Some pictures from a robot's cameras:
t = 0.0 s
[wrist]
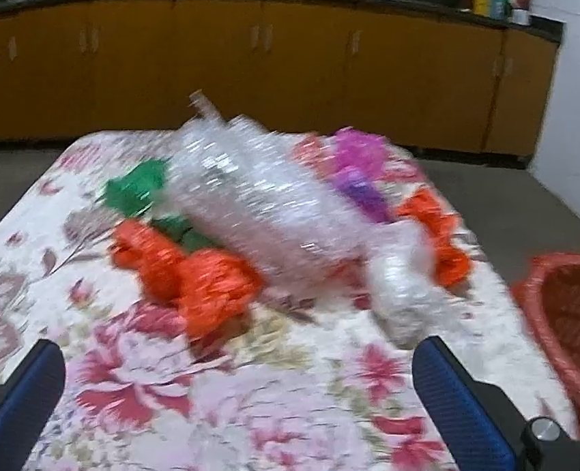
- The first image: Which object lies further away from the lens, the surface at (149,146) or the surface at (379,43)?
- the surface at (379,43)
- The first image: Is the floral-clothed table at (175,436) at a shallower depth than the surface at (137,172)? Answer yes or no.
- yes
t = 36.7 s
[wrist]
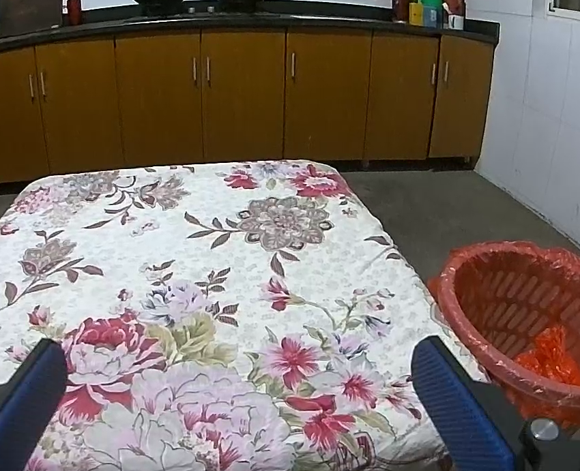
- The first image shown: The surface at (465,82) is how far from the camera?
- ~1.792 m
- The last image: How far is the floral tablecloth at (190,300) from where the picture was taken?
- ~0.411 m
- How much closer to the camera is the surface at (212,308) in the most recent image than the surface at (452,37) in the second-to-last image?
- 1.271 m
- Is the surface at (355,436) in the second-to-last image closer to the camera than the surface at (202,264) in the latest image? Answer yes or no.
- yes
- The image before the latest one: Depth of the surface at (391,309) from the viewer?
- ~0.316 m
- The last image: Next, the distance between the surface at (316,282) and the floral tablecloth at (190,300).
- ~0.135 m
